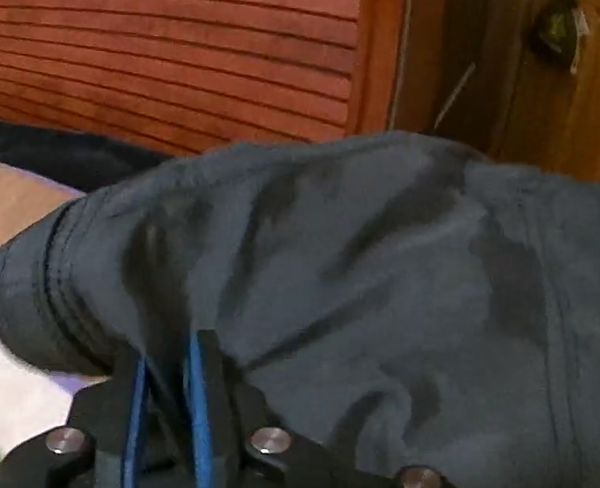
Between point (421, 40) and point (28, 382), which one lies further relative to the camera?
point (421, 40)

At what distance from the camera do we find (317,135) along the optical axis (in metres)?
0.444

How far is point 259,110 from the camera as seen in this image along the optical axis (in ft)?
1.521

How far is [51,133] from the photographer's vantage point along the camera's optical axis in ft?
1.810

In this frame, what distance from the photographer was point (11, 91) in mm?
631

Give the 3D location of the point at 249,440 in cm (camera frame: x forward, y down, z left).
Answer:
(8.1, 3.4, 0.8)

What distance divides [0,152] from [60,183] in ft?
0.411

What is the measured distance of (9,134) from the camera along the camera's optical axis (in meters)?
0.538

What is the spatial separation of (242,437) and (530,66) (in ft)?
3.030

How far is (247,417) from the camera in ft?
0.289

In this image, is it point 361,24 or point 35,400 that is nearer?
point 35,400

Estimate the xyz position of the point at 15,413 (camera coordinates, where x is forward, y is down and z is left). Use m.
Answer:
(0.281, 0.121, 0.190)

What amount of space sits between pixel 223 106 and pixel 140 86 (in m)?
0.114

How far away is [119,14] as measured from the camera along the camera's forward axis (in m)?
0.477

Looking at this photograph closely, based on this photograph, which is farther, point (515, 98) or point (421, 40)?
point (515, 98)

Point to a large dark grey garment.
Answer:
[460, 300]

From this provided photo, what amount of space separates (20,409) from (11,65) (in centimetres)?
55.5

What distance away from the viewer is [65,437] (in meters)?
0.072
